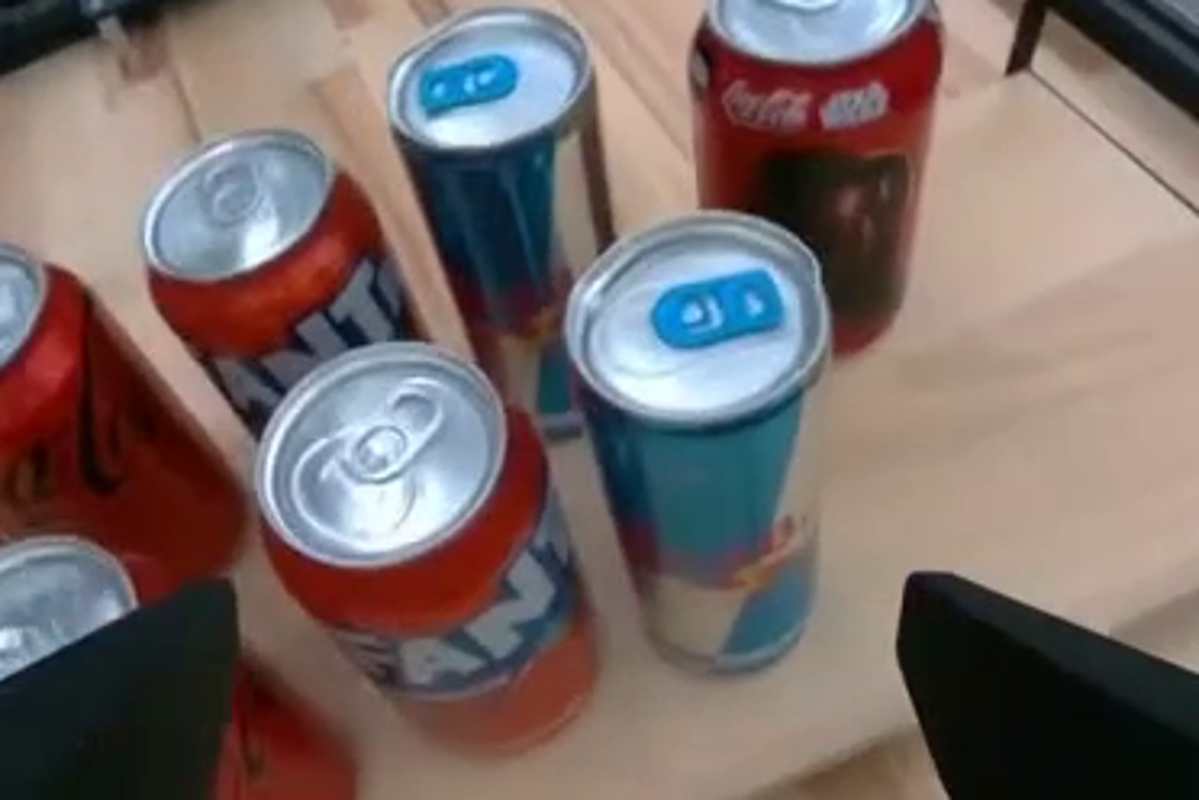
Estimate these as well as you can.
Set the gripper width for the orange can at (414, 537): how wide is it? about 6.1 centimetres
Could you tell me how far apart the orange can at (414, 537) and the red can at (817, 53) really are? about 15.6 centimetres
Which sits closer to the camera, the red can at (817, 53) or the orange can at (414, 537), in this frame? the orange can
